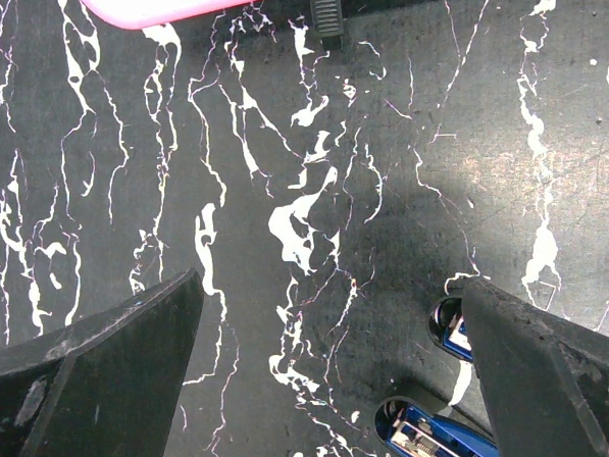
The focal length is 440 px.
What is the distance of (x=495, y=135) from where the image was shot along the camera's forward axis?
0.205 meters

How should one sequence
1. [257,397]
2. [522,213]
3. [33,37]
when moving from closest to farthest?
1. [522,213]
2. [257,397]
3. [33,37]

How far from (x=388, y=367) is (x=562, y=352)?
0.156 m

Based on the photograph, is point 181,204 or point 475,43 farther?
point 181,204

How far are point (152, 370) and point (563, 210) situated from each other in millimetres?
186

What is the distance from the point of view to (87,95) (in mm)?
275

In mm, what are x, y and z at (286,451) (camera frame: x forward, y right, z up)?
(249, -10, -126)

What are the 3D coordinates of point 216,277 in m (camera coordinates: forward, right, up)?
(0.256, -0.049, -0.028)

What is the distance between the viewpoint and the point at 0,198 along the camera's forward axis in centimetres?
30.1

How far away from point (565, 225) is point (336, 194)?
4.42 inches

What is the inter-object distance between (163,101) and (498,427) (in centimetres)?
23.4

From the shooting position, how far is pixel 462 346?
0.187 metres

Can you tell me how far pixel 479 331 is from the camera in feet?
0.422

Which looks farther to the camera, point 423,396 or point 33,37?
point 33,37

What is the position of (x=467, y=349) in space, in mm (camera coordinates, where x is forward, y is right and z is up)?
(186, 71, -53)

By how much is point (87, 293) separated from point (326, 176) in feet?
0.560

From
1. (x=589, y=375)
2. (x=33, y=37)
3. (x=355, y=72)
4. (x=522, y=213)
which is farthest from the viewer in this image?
(x=33, y=37)

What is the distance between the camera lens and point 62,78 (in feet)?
0.919

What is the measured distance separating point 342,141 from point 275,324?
0.349 feet

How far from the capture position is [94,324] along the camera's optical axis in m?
0.102

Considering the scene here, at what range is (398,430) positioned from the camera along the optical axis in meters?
0.200

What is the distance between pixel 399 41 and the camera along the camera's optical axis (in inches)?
8.53

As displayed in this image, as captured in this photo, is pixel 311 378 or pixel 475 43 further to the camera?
pixel 311 378
